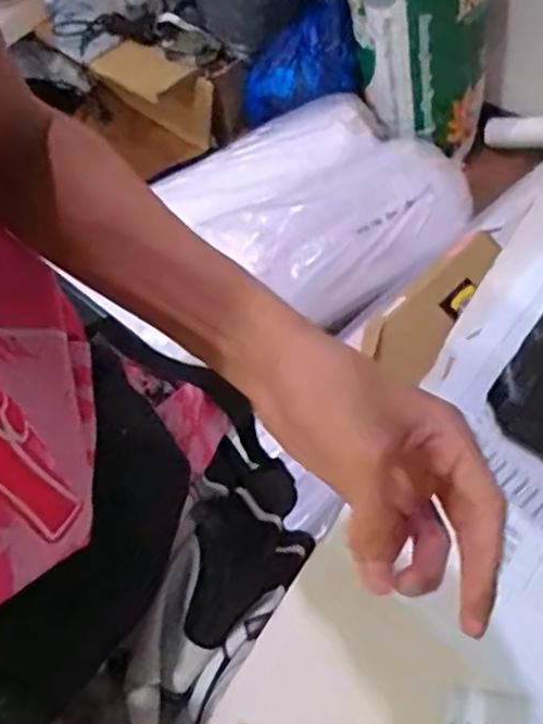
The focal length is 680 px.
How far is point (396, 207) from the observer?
135.9 centimetres

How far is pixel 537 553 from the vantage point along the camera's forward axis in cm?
38.5

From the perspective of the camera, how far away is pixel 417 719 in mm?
371

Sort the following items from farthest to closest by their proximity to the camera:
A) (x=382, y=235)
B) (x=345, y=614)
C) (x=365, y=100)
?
(x=365, y=100), (x=382, y=235), (x=345, y=614)

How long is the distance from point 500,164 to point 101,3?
3.357ft

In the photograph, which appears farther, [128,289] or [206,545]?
[206,545]

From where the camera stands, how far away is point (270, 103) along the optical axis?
5.284 feet

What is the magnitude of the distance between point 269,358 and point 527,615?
206 mm

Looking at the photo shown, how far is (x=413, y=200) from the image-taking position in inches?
53.54

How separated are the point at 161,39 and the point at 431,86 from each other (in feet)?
2.118

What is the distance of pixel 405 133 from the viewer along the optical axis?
1544mm

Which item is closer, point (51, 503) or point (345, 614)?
point (51, 503)

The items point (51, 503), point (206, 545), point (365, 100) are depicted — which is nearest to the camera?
point (51, 503)

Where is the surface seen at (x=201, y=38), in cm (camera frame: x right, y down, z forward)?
(-16.4, -76.2, 159.6)

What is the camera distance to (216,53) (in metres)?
1.610

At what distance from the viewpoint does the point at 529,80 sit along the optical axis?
5.037 ft

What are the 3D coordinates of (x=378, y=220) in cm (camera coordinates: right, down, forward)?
(21.8, -28.9, 137.2)

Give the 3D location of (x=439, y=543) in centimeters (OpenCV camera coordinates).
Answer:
(7.8, 8.4, 31.4)

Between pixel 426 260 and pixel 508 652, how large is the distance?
1.010 metres

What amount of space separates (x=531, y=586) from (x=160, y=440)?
236 mm

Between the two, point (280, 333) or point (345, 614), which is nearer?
point (280, 333)

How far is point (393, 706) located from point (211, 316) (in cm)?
23.7

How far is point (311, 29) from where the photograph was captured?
4.856 ft
